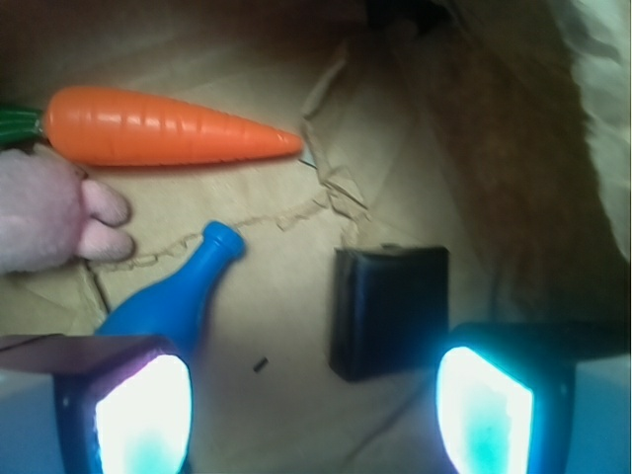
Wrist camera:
For my depth test, please say which of the blue bottle at 163,300 and the brown paper bag at 295,59 is the farther object.
A. the brown paper bag
B. the blue bottle
Answer: A
Estimate the real-world distance between the brown paper bag at 295,59 and the orange carrot at 163,126.
A. 3.5 cm
B. 6.4 cm
C. 11.9 cm
D. 1.9 cm
Answer: B
From this vantage point, how far off is the pink plush toy at 43,212?
A. 10.2 cm
B. 15.4 cm
C. 23.5 cm
Answer: A
What is the depth value of the orange carrot at 163,126?
A. 6.6 cm
B. 20.5 cm
C. 36.3 cm
D. 11.6 cm
Answer: D
between point 430,323 and point 310,353 which is further from camera
A. point 310,353
B. point 430,323
Answer: A
